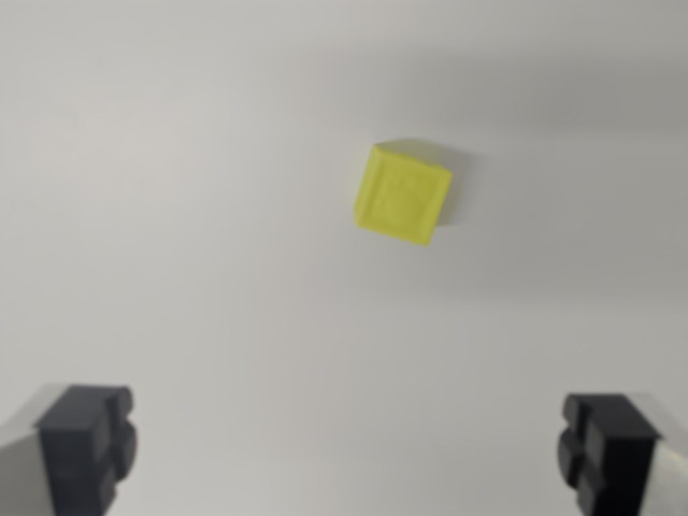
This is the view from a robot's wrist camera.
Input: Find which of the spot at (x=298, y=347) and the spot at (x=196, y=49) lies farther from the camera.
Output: spot at (x=298, y=347)
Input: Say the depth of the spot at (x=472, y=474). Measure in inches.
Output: 20.0
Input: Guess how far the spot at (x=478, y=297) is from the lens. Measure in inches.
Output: 17.9
